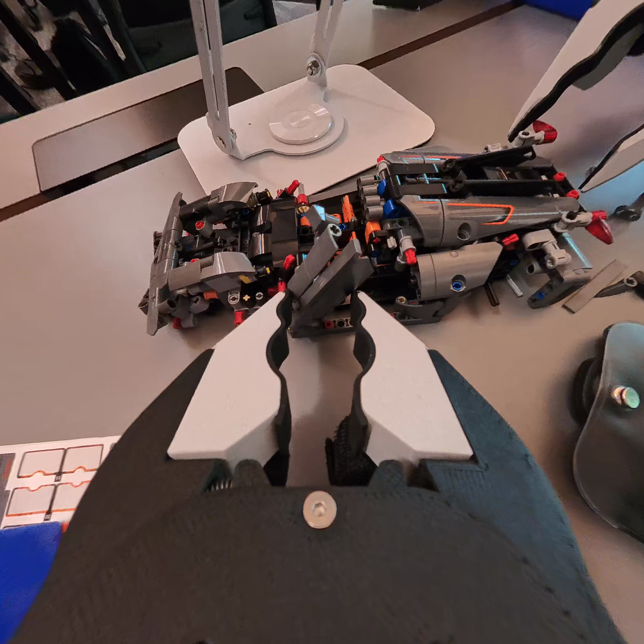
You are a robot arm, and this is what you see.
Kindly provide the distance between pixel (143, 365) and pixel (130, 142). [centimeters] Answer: About 25.9 cm.
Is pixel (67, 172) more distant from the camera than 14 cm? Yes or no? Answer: Yes.
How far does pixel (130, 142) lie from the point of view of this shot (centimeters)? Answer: Around 28.9 cm.
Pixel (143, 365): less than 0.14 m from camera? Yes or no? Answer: No.
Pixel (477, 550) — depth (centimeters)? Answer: Somewhere near 4.4 cm.
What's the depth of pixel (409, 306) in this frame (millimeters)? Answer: The camera is 164 mm from pixel (409, 306).
